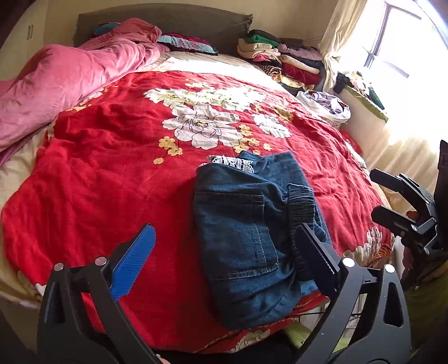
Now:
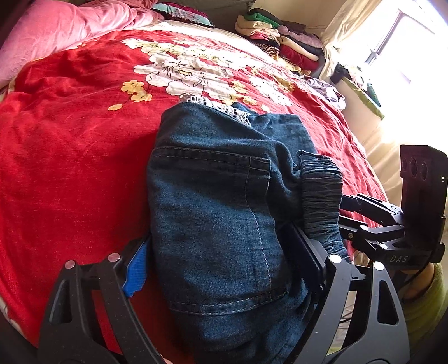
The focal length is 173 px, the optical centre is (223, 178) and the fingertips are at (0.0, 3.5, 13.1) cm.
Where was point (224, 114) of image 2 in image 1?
[235, 169]
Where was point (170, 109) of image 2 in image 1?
[202, 167]
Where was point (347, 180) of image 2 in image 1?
[338, 195]
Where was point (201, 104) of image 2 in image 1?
[221, 163]
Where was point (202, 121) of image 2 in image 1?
[223, 175]
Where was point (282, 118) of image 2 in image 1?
[277, 157]
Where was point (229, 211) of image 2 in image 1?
[242, 225]
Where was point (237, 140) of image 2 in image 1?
[245, 185]
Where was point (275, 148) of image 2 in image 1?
[267, 187]
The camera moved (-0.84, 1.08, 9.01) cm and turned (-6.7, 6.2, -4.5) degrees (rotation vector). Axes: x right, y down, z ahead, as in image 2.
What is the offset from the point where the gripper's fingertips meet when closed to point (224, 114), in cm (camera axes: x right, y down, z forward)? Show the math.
In image 1: (235, 169)
Lens distortion: small
Corrected for the turn = (235, 169) rotated by (6.7, -6.2, 4.5) degrees = (218, 149)
Disparity in y = 149 − 114 = 35 px
Pixels from centre = 149 − 178 = -29 px
Depth = (focal length × move down − pixels from centre × move ahead) / disparity = (173 × 1.08 − (-29) × 9.01) / 35 = (186.84 − (-261.29)) / 35 = 448.13 / 35 = 12.8 cm
Right of the camera ≈ 0.1 cm
Down from the camera ≈ -5.0 cm
From the fingertips = (right, down, depth) − fingertips = (0.1, -5.0, 12.8) − (0.0, 3.5, 13.1) = (0.1, -8.5, -0.3) cm
Would closing now pinch that exact spot? no
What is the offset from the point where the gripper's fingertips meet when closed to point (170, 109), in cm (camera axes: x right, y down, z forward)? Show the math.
In image 1: (202, 167)
Lens distortion: too large to triangulate
Depth ≈ 11.7 cm
Right of the camera ≈ -4.0 cm
Down from the camera ≈ -5.1 cm
From the fingertips = (right, down, depth) − fingertips = (-4.0, -5.1, 11.7) − (0.0, 3.5, 13.1) = (-4.0, -8.6, -1.4) cm
Would closing now pinch that exact spot? no
